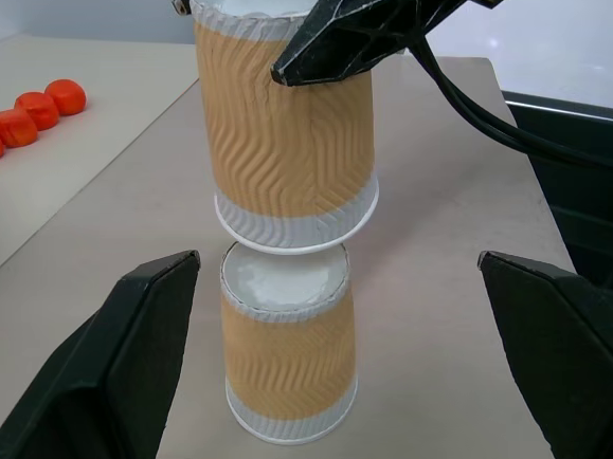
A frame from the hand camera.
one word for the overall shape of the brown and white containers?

cylindrical

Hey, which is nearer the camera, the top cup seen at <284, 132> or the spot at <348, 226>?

top cup seen at <284, 132>

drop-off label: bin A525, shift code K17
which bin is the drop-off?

The drop-off is bin A525.

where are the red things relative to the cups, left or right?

to the left of them

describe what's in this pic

A black gripper is holding a brown and white cup just above a similar one on a grey surface, with a few red objects off to the left.

